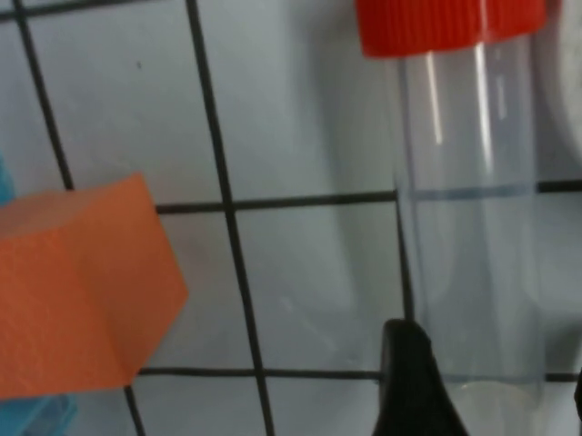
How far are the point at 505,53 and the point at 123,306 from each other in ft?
0.30

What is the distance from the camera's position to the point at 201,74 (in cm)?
12.8

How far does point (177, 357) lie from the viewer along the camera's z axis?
16.0 centimetres

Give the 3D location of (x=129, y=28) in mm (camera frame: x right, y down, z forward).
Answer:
(-38, -45, 129)

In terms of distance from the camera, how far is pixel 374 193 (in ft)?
0.42

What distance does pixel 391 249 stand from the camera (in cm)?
13.3

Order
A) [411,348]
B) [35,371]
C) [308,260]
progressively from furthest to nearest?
[308,260]
[35,371]
[411,348]

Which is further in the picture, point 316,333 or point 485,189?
point 316,333

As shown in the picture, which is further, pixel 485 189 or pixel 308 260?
pixel 308 260

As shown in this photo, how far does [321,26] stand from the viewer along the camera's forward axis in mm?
119

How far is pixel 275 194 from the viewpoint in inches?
5.31

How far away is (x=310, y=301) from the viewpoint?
0.470ft

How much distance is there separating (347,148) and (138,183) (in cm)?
5.3

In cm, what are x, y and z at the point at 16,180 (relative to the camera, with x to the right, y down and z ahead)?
(-7.4, -1.2, 14.8)

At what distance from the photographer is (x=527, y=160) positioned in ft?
0.36

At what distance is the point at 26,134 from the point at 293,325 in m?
0.09

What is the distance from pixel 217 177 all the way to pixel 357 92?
40 millimetres

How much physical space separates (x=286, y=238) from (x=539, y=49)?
2.72 inches

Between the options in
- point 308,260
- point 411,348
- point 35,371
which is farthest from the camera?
point 308,260

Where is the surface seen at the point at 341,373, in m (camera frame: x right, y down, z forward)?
(0.013, 0.040, 0.149)

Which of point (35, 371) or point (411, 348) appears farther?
point (35, 371)

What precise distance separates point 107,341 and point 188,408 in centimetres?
6.4

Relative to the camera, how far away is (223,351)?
0.16 m
